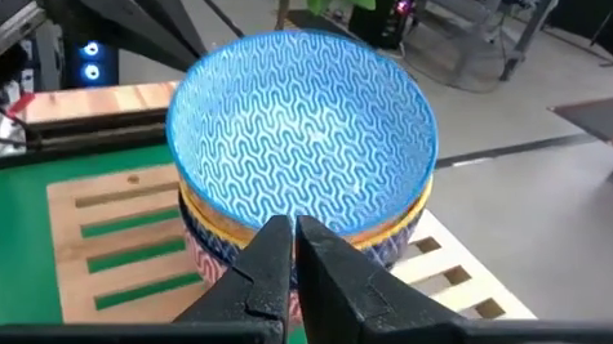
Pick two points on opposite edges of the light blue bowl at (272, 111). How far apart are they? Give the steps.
True span: about 12.0 cm
Edge pixels: (167, 121), (437, 142)
Apparent span = sqrt((437 - 167)^2 + (142 - 121)^2) = 271 px
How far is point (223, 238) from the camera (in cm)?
17.3
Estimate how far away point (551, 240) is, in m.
1.864
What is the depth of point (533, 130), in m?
2.688
